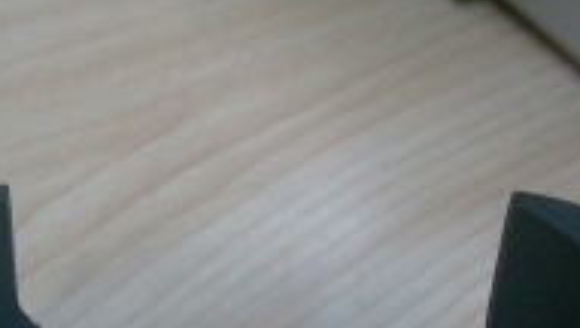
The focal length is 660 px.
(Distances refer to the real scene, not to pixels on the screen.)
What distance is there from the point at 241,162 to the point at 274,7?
2.59 inches

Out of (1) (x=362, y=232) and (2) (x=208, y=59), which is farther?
(2) (x=208, y=59)

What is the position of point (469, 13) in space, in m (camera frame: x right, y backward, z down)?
(0.056, -0.223, -0.047)

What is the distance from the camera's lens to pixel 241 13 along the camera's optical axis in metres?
0.210

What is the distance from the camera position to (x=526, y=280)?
95 mm

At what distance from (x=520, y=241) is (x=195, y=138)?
0.321 ft

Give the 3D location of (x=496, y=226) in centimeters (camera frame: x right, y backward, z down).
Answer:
(4.9, -16.9, 1.6)

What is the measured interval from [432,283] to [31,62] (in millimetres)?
125

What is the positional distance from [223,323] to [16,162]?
0.224 feet

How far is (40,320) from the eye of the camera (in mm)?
134

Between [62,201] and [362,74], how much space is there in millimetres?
94

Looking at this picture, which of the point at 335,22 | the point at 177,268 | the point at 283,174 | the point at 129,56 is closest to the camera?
the point at 177,268

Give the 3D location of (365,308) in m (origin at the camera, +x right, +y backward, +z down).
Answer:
(0.016, -0.148, 0.032)

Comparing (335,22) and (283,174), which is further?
(335,22)

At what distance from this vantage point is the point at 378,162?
0.176 meters

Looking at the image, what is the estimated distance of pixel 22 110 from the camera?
17.2 cm

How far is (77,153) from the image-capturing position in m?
0.165

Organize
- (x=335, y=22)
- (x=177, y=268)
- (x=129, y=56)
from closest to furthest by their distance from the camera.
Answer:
1. (x=177, y=268)
2. (x=129, y=56)
3. (x=335, y=22)

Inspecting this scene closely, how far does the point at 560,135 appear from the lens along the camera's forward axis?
0.628 ft

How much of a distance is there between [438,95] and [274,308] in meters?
0.085

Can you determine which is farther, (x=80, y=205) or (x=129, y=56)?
(x=129, y=56)

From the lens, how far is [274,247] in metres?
0.155

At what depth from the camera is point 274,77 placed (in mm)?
193
